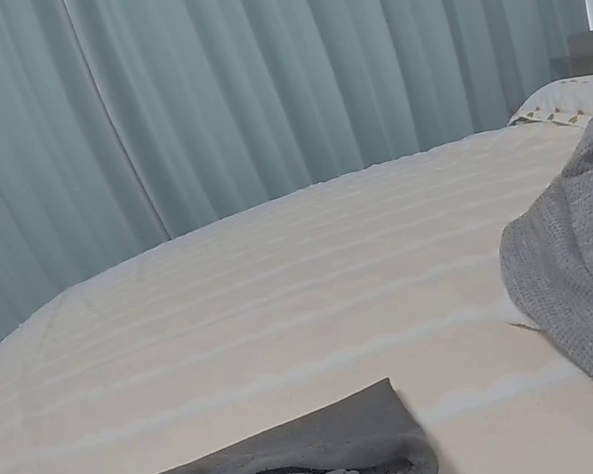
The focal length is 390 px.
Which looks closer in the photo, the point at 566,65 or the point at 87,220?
the point at 566,65

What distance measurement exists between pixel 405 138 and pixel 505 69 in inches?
17.53

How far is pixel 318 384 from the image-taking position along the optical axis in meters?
0.22

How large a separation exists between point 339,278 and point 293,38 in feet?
3.90

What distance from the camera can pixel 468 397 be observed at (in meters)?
0.16

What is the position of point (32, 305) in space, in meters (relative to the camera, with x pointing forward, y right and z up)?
(1.709, -1.252, -0.238)

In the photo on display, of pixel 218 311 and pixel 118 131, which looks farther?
pixel 118 131

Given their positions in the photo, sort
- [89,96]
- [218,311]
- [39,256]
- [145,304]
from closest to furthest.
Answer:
[218,311], [145,304], [89,96], [39,256]

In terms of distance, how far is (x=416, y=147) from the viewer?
136.7 centimetres

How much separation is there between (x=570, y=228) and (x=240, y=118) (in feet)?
4.39

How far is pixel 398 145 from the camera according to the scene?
137.2 centimetres

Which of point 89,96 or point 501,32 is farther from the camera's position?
point 89,96

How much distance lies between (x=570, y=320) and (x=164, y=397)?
0.28m

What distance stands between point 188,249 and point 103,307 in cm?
24.1

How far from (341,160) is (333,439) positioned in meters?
1.31

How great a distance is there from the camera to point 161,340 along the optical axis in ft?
1.35

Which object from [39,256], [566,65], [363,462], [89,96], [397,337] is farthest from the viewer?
[39,256]

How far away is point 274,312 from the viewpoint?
35.4 centimetres

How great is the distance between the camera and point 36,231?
1592mm

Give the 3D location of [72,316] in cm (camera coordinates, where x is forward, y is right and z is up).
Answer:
(81.6, -49.8, -14.5)

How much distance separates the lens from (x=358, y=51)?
131.4 centimetres

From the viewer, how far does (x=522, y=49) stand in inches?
49.55

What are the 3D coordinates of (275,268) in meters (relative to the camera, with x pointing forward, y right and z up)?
(0.487, -0.026, -0.038)
